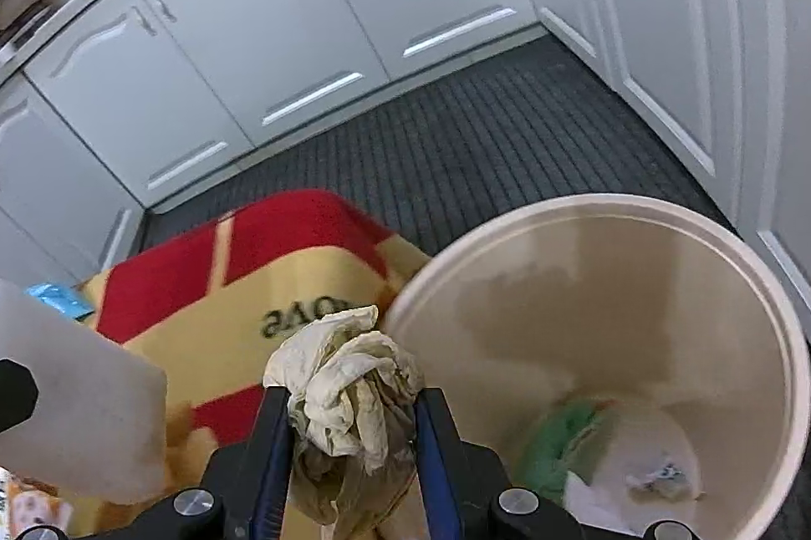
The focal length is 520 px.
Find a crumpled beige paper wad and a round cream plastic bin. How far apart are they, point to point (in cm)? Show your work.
Crumpled beige paper wad: pixel (352, 409), depth: about 10.6 cm
Round cream plastic bin: pixel (774, 350), depth: about 20.6 cm
Difference across the image: about 23.3 cm
Depth difference = 20.6 - 10.6 = 10.0 cm
Distance = sqrt(difference across the image^2 + depth difference^2) = sqrt(23.3^2 + 10.0^2) = 25.4 cm
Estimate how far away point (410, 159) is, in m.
1.214
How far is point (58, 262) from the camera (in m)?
1.214
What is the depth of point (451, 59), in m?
1.350
